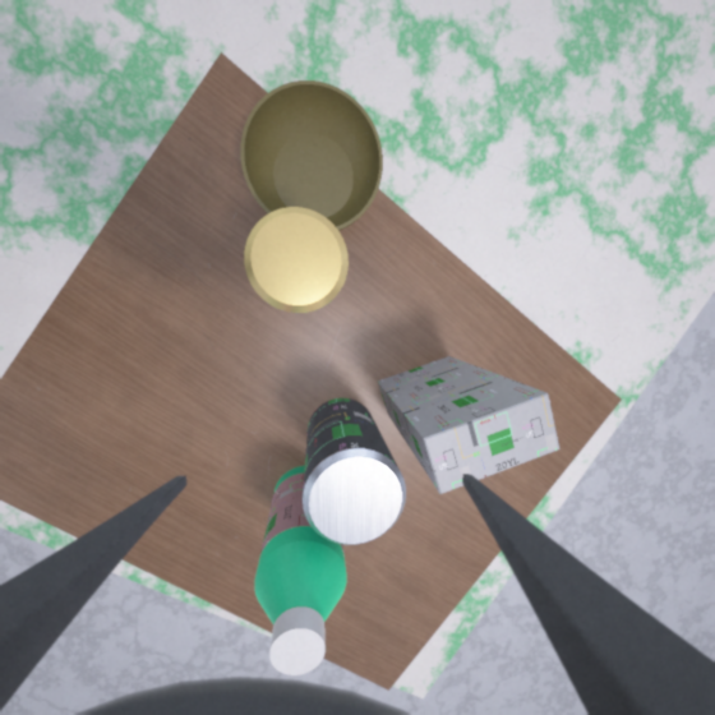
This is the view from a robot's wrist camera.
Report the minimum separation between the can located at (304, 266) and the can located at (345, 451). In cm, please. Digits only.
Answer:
9
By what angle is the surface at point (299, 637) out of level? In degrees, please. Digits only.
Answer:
0
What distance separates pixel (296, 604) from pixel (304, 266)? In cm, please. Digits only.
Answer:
19
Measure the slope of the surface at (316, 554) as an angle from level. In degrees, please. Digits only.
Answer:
59
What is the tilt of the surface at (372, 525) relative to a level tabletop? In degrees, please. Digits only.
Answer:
0
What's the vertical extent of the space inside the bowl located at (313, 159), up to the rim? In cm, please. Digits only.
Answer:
3
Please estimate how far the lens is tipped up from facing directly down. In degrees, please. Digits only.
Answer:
12
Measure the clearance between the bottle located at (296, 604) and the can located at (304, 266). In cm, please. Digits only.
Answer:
15
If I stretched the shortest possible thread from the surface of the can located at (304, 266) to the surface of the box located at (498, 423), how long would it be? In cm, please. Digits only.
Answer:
9
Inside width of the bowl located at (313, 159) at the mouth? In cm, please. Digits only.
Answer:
10
